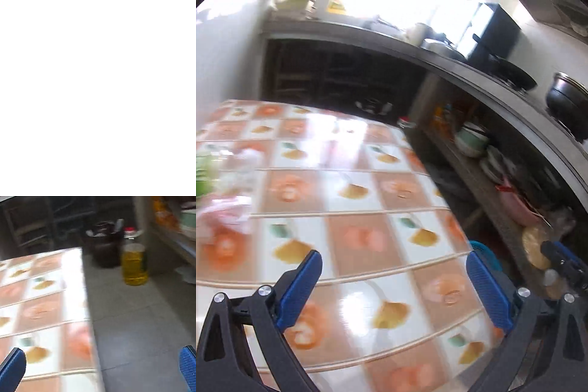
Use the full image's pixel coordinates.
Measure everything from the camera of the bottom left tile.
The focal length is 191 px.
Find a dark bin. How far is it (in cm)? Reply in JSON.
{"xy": [104, 246], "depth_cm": 125.1}
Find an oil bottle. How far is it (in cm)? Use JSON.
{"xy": [134, 264], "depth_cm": 109.4}
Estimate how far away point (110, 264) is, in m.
1.342
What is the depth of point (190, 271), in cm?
109.3
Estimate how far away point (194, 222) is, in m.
0.661
